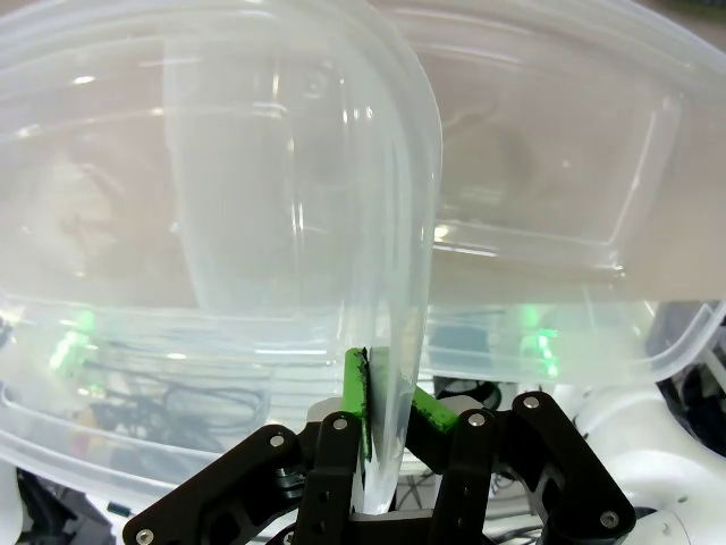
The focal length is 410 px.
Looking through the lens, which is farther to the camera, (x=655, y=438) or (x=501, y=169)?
(x=655, y=438)

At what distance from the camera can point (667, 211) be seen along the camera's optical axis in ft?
0.834

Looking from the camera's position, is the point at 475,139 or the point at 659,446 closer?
the point at 475,139

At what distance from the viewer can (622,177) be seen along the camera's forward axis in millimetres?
252

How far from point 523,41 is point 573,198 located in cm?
12.4

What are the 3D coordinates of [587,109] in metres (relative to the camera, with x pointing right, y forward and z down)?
(0.145, 0.224, -0.111)

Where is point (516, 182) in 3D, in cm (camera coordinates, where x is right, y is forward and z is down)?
(10.7, 26.8, -6.8)

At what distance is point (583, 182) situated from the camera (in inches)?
10.21

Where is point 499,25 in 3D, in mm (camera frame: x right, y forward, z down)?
(76, 190, -142)

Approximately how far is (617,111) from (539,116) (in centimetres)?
5.4

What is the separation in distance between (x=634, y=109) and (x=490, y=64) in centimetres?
10.2

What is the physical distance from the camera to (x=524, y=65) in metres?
0.202

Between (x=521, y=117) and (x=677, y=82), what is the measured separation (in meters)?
0.118

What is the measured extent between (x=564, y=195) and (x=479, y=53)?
12.1 centimetres

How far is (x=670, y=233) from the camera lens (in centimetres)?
27.4

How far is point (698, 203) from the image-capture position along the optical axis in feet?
0.808

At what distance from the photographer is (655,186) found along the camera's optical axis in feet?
0.802

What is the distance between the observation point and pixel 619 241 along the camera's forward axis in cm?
28.5

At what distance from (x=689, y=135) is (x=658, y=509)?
33.8 centimetres

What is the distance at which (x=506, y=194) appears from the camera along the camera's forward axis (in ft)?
0.898

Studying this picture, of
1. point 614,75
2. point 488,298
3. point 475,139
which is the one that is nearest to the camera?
point 614,75

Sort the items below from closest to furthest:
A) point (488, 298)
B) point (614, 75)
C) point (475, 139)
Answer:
point (614, 75) → point (475, 139) → point (488, 298)

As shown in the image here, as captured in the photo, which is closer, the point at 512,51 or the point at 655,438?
the point at 512,51
